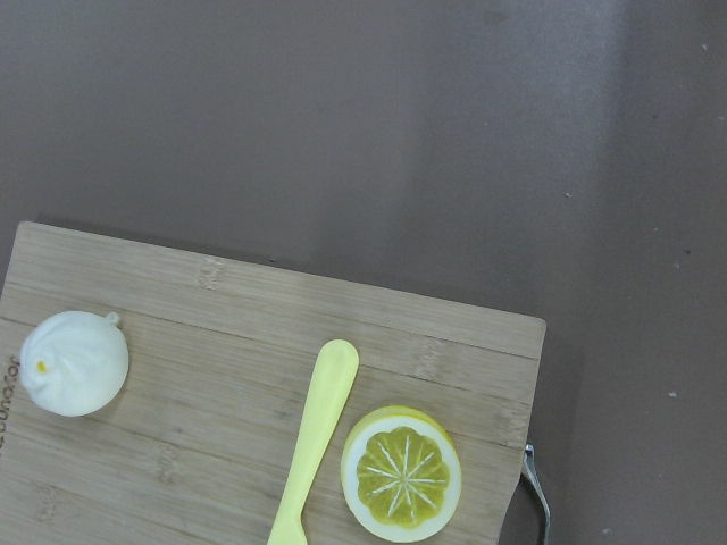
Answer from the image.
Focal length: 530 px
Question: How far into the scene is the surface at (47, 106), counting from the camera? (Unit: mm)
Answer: about 366mm

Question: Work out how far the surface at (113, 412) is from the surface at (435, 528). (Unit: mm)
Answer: about 195mm

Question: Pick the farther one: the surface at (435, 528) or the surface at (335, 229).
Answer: the surface at (335, 229)

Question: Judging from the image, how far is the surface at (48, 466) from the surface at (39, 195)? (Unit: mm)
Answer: about 178mm

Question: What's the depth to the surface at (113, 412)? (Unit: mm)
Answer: about 308mm

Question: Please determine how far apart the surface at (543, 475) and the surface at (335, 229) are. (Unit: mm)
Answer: about 174mm

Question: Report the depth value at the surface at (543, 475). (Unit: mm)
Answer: about 270mm

